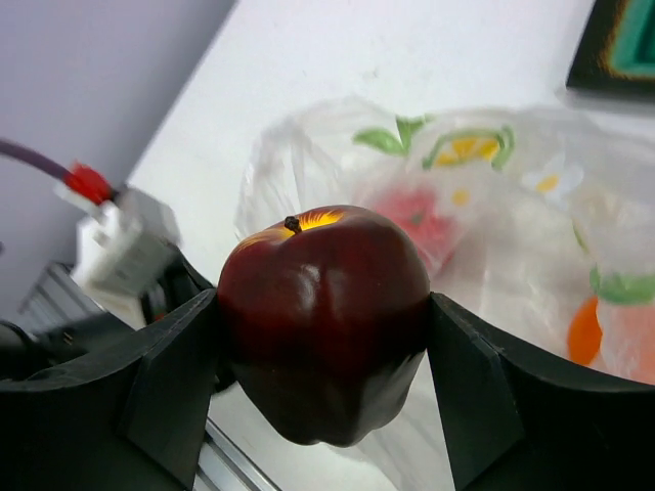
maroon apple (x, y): (328, 276)
